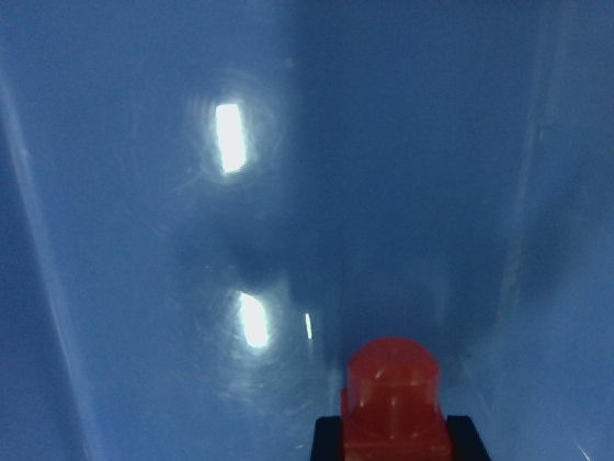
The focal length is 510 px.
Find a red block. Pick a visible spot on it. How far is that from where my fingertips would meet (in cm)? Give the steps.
Where the fingertips would meet: pixel (393, 448), depth: about 16.0 cm
Red block: pixel (396, 436), depth: about 13.8 cm
Forward = object depth - fingertip depth = 13.8 - 16.0 = -2.2 cm
Right of the fingertips: about -0.1 cm
Down from the fingertips: about -1.1 cm
Distance = sqrt(forward^2 + right^2 + down^2) = sqrt((-2.2)^2 + (-0.1)^2 + (-1.1)^2) = 2.5 cm
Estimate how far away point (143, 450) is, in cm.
17.8
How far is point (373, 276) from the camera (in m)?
0.158
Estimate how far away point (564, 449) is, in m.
0.199
